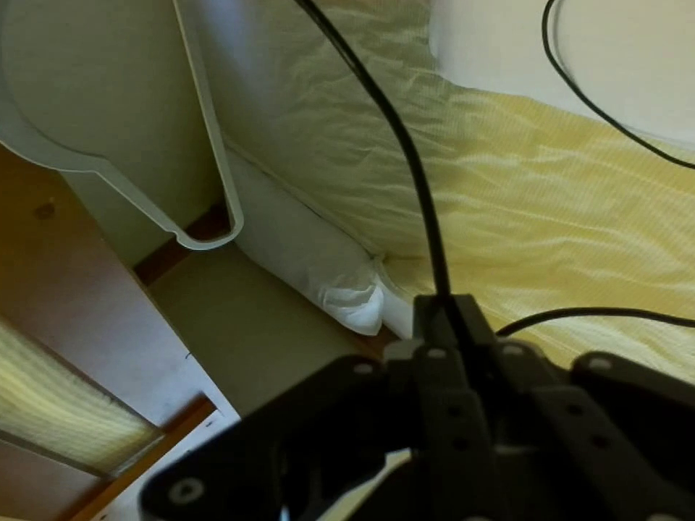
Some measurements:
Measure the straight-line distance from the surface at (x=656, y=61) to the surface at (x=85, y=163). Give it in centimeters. 46.4 centimeters.
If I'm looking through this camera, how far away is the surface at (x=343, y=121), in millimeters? 1215 millimeters.
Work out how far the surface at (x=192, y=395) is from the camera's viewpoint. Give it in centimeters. 73.8 centimeters.
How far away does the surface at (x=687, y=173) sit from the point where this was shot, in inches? 26.6 inches.
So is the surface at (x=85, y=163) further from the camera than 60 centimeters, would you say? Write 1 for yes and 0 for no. 0
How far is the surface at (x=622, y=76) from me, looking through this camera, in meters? 0.491 meters.
